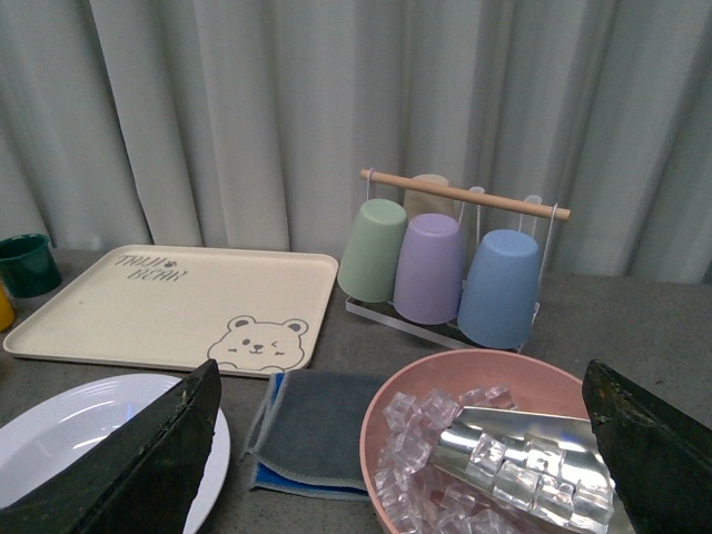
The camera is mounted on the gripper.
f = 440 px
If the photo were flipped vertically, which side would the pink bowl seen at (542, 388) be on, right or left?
Right

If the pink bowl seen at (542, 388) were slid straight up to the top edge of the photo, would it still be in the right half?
Yes

